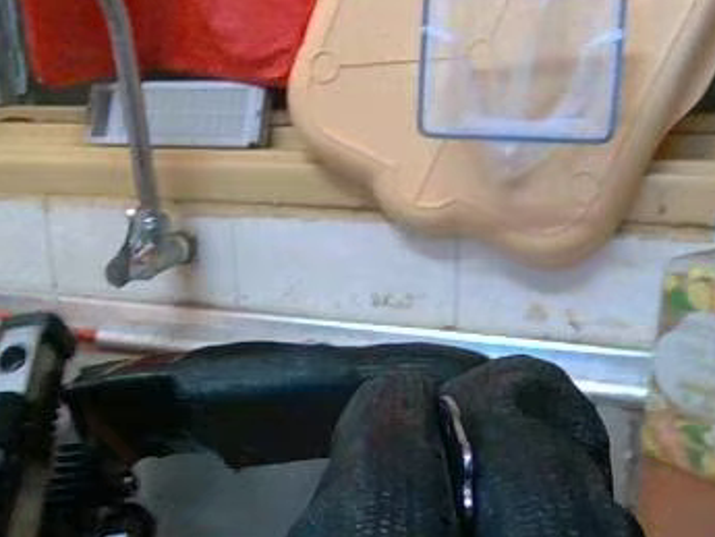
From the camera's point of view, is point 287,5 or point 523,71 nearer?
point 523,71

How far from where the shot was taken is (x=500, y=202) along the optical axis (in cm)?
58.6

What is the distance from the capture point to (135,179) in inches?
26.02

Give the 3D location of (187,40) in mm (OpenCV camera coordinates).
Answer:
(-142, -189, 708)

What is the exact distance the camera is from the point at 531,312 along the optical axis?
611mm

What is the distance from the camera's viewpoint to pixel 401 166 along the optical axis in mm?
615

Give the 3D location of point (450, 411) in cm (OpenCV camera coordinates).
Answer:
(1.0, 1.5, 8.5)

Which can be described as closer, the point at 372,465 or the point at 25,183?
the point at 372,465

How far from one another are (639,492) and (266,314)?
0.34 meters

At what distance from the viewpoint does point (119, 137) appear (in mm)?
743

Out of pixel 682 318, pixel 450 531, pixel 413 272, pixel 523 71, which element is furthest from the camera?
pixel 413 272

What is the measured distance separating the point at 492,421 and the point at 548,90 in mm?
485

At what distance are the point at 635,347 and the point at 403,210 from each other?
0.19 metres

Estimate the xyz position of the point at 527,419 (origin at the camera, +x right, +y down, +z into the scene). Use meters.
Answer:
(0.016, 0.015, 0.079)

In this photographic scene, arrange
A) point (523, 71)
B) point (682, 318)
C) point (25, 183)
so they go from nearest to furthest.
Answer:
point (682, 318)
point (523, 71)
point (25, 183)

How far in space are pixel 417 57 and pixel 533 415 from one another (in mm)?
543

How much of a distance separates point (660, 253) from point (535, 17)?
180 mm

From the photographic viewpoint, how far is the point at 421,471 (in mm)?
71

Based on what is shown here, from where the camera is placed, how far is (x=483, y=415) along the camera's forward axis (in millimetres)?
81

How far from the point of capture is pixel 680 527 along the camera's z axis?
1.374 ft

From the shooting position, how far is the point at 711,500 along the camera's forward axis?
441 mm

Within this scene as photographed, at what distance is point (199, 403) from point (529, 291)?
1.590ft
